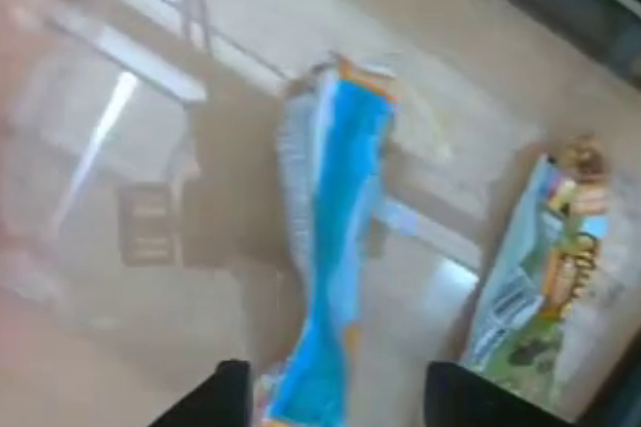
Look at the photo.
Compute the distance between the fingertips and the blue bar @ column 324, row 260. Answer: 10.2 cm.
